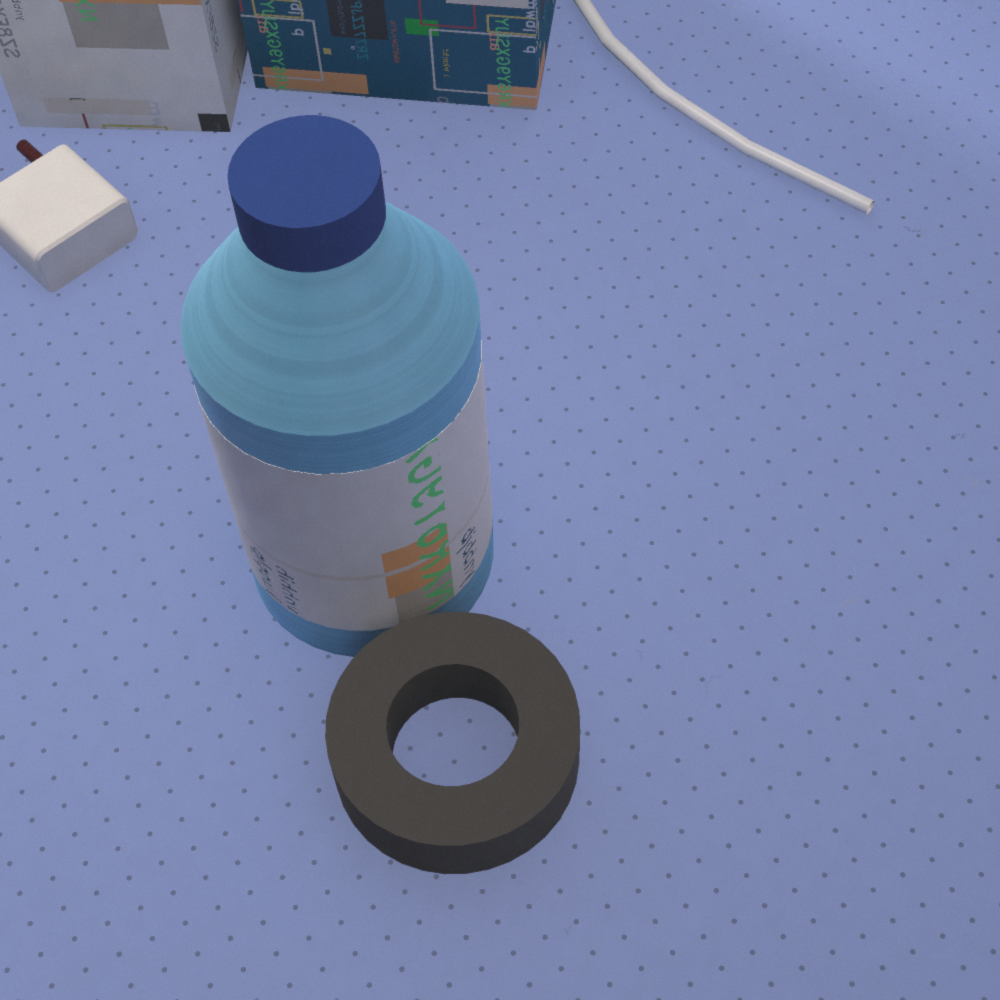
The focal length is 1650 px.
Question: From where the camera sits, does the bottle at pixel (342,391) lie nearer than point (697,79)? Write 1 for yes and 0 for no.
Answer: 1

Question: What is the distance between the camera and point (318,729)? No need to be exact. Spell it out.
Answer: Four hundred seventeen millimetres.

Question: Quick check: how far is point (433,238) from the bottle at pixel (342,391)? No need to be exact. Spell it out.
Answer: Forty-three millimetres.

